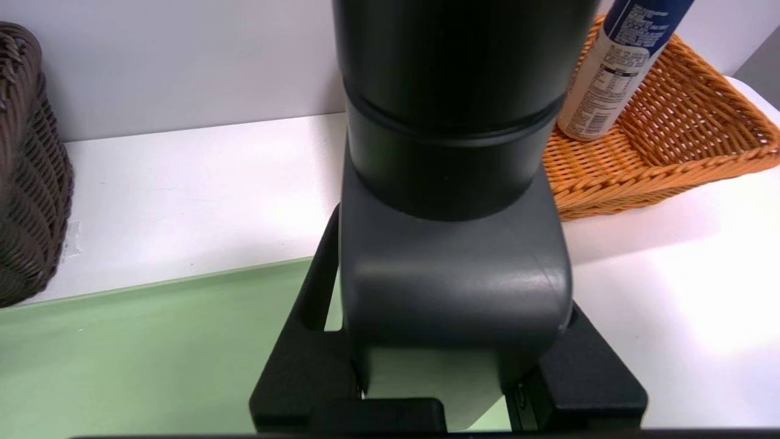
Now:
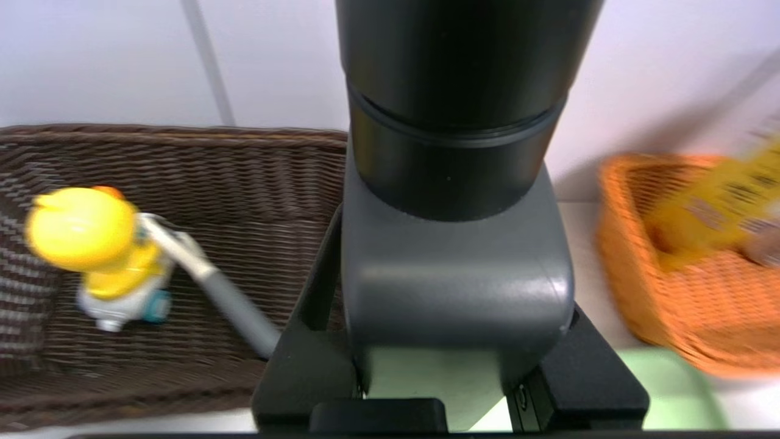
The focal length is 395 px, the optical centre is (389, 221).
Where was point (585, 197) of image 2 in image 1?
hidden
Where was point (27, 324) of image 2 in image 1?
out of view
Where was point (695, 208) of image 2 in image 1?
hidden
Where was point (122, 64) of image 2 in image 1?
out of view
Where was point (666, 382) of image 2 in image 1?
hidden
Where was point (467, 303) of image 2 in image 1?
moved
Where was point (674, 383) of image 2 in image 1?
hidden
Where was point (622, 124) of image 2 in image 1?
out of view
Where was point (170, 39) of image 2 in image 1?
out of view
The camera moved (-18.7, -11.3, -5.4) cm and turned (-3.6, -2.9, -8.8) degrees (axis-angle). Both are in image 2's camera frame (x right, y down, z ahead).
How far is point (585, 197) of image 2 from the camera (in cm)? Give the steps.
Same point in image 1: hidden, so can't triangulate
Estimated depth ≈ 44.6 cm
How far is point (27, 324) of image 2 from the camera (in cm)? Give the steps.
Same point in image 1: out of view, so can't triangulate
Estimated depth ≈ 29.7 cm
